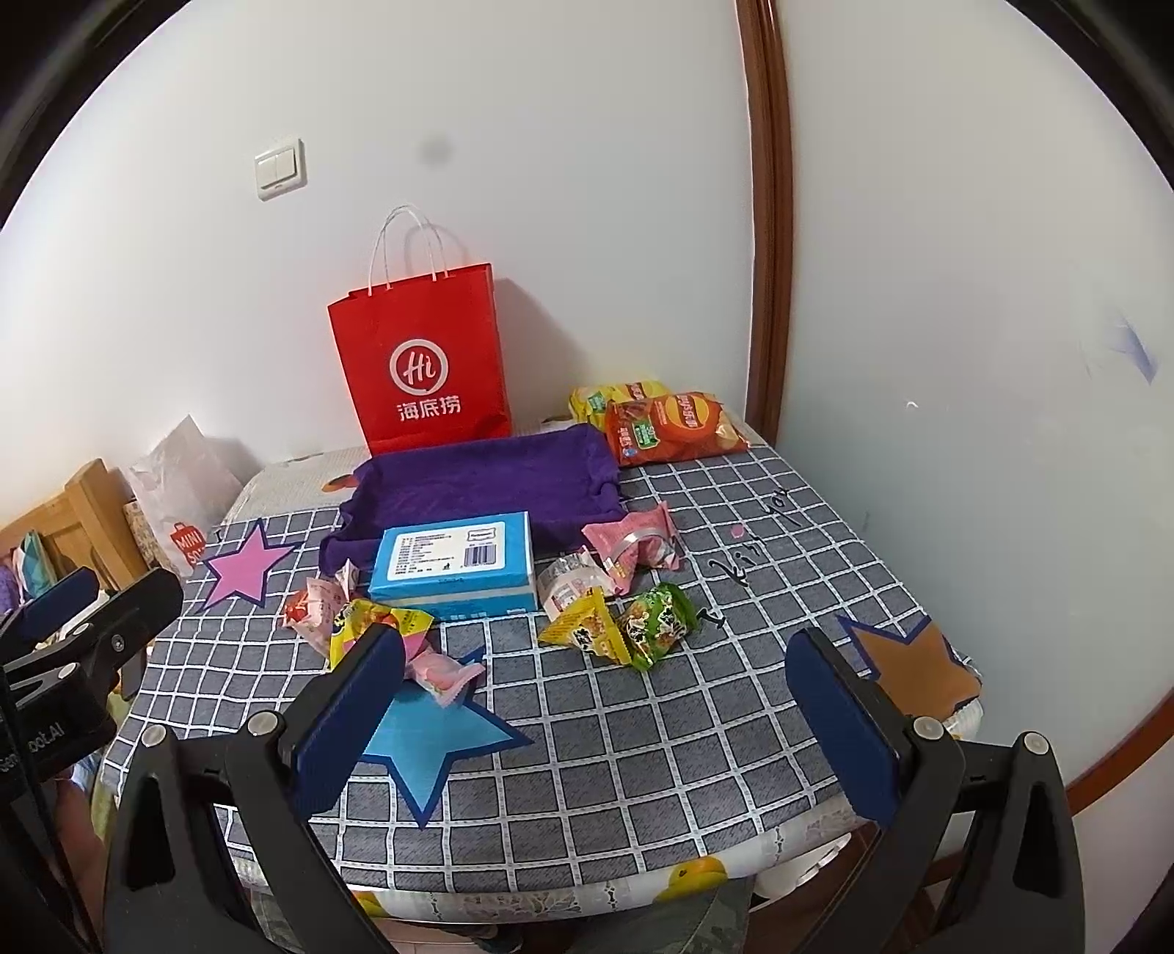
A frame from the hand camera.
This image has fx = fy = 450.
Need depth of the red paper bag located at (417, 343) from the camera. about 55.3 cm
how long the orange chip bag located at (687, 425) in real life about 18.3 cm
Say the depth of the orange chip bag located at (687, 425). about 62.3 cm
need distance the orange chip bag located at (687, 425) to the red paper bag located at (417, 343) about 39.2 cm
